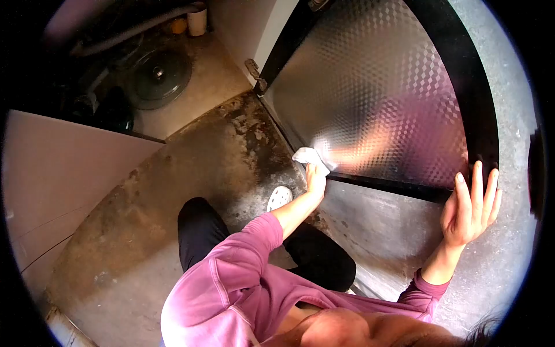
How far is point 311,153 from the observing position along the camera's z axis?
52.5 cm

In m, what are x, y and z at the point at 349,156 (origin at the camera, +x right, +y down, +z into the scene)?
(0.248, -0.055, 0.520)

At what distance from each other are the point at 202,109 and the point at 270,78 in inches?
9.98

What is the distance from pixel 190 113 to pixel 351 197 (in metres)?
0.596

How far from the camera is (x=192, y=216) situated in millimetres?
543

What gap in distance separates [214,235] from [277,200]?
30.7 cm

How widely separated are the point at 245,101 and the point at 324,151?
413 millimetres

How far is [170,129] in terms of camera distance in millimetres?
530

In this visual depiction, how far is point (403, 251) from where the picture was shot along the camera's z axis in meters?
0.356

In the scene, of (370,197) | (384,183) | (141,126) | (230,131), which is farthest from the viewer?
(230,131)

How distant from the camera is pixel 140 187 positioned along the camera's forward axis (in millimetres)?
616

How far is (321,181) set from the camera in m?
0.491

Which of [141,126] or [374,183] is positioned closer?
[374,183]

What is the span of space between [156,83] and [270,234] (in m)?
0.623

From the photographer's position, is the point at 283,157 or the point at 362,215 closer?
the point at 362,215

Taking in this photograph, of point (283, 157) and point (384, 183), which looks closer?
point (384, 183)

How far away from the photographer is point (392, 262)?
43.6 cm

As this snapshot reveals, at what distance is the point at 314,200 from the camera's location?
0.465m

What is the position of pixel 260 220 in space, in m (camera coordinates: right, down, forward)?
(-0.024, 0.103, 0.384)

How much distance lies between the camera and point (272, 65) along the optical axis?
0.394 m

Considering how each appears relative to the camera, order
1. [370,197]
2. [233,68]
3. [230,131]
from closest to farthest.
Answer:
[370,197]
[233,68]
[230,131]

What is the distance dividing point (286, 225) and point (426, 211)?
1.048 feet

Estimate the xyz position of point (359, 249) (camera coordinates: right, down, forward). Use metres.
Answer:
(0.369, 0.319, 0.630)
